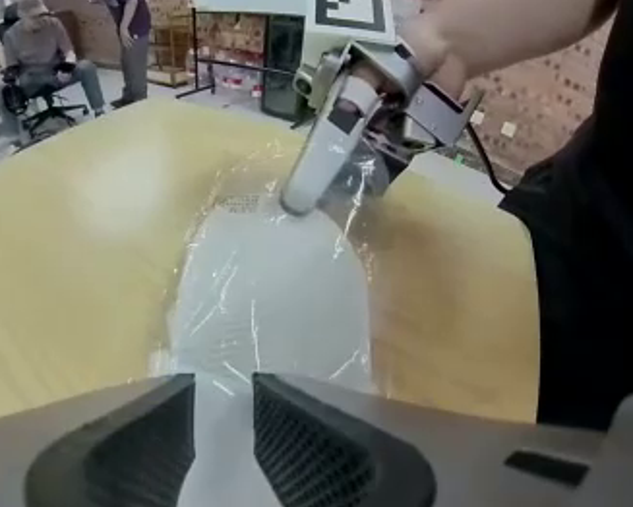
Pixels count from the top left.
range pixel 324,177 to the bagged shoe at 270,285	0.085 m
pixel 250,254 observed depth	0.192 m
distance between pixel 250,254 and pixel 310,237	0.047 m
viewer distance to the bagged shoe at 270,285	0.184 m
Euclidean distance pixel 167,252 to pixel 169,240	0.013 m
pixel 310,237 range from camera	0.214 m
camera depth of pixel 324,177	0.207 m
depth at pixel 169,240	0.209 m
